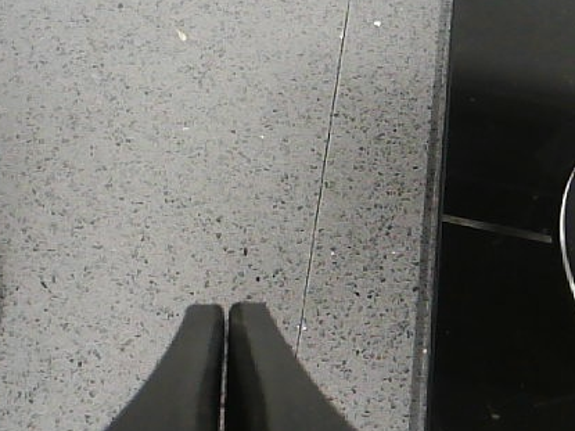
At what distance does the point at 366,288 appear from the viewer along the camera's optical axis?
339mm

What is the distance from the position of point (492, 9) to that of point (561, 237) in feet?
0.49

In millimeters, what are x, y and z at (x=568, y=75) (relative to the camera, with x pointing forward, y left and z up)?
(405, -160, 80)

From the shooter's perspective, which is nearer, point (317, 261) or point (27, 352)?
point (27, 352)

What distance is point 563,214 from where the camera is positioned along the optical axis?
360 millimetres

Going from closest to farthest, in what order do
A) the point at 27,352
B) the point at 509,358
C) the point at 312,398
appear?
the point at 312,398 → the point at 27,352 → the point at 509,358

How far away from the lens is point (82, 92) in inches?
14.23

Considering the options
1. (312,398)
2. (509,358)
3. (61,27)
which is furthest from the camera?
(61,27)

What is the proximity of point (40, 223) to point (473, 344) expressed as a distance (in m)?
0.21

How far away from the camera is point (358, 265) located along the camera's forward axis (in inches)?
13.53

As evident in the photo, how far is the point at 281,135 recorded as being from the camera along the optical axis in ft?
1.21

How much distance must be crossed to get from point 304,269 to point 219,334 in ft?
0.77

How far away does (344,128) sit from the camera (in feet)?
1.23

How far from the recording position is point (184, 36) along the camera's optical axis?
15.21 inches

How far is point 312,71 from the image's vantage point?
0.39 metres

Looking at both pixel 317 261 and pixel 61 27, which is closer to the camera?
pixel 317 261

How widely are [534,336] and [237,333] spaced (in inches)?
10.45

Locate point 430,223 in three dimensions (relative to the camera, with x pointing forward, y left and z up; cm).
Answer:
(35.9, -7.3, -0.4)

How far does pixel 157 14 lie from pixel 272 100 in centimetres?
8.7

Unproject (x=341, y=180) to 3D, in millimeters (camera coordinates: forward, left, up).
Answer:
(362, -28, 18)

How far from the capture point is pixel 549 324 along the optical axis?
0.34m

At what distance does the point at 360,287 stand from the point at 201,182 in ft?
0.31

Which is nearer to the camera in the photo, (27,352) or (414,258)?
(27,352)
